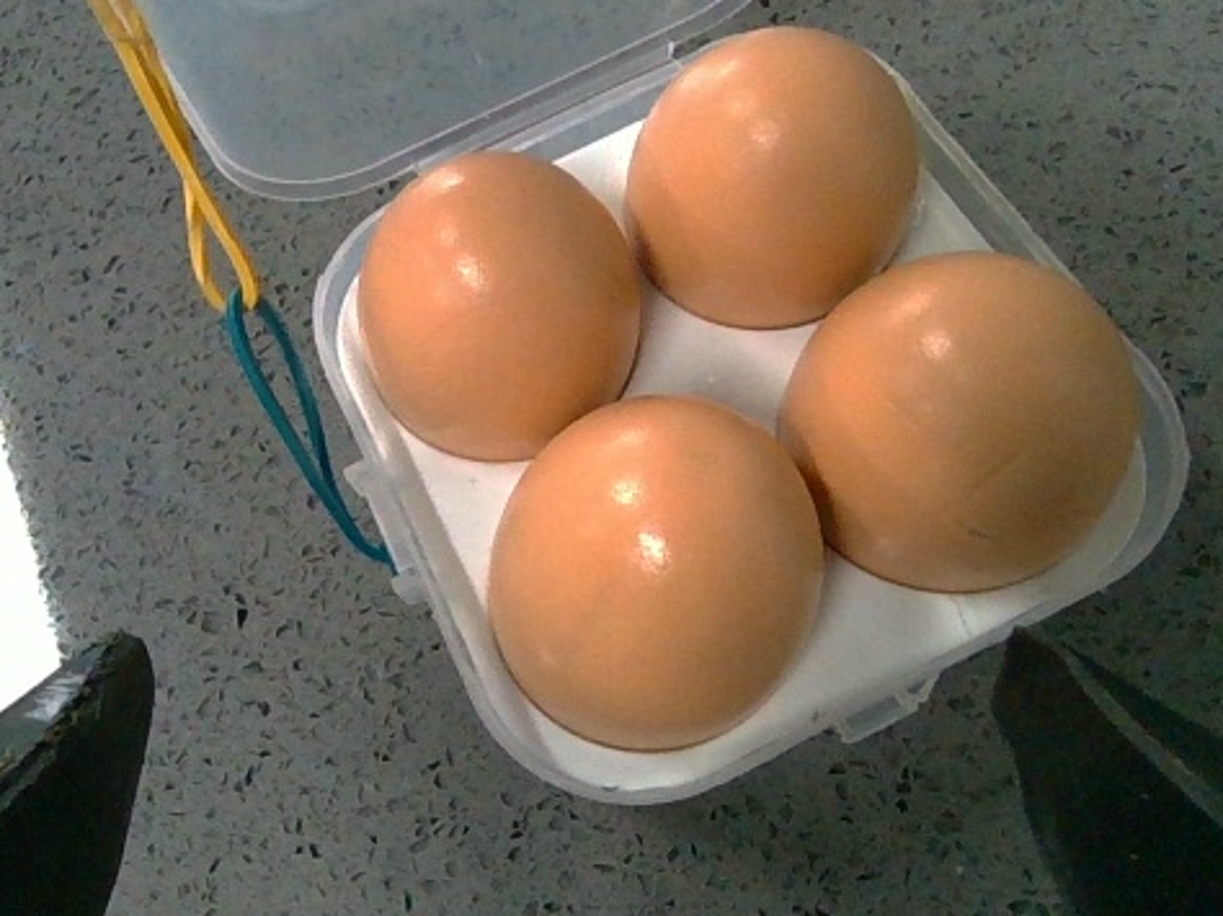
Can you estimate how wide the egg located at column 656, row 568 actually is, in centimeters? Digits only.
4.2

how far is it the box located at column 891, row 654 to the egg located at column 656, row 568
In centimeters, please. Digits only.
4.0

